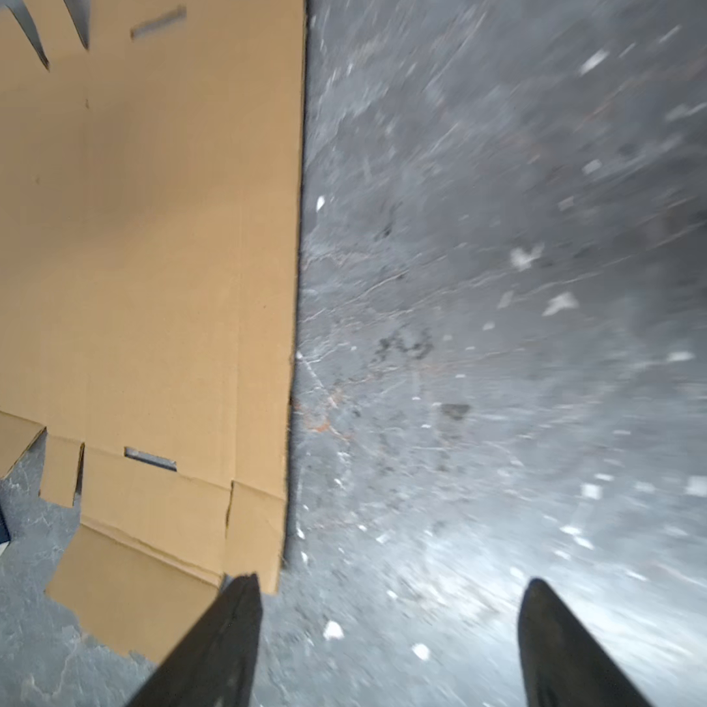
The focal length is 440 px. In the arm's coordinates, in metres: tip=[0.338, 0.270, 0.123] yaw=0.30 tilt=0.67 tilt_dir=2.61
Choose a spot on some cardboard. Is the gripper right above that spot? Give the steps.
Cardboard: pixel (123, 158)
Spot straight below the gripper: (505, 471)
Error right in the picture ≈ -0.264 m
Error up in the picture ≈ 0.181 m
Picture right, in the arm's axes = (cos(yaw), sin(yaw)) = (cos(0.30), sin(0.30)) = (0.955, 0.296)
Picture up, in the arm's axes = (-sin(yaw), cos(yaw)) = (-0.296, 0.955)
Move = error right × picture right + error up × picture up = -0.264 × (0.955, 0.296) + 0.181 × (-0.296, 0.955) = (-0.306, 0.095) m
New position = tip + move = (0.338, 0.270) + (-0.306, 0.095) = (0.032, 0.365) m
Length of the move = √((-0.306)² + 0.095²) = 0.320 m
Lined up (within 0.02 m)? 0.320 ≥ 0.02, so no
